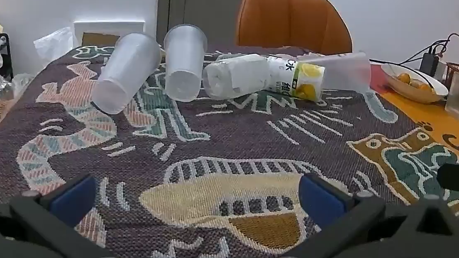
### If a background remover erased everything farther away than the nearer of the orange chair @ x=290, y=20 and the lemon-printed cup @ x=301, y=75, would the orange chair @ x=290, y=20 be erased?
Yes

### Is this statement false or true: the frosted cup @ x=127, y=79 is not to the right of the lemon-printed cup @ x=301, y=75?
True

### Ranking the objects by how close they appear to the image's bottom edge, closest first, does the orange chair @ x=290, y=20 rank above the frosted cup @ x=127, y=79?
No

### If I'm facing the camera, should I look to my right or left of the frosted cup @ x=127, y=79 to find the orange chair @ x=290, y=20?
Left

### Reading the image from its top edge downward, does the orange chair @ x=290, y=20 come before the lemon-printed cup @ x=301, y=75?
Yes

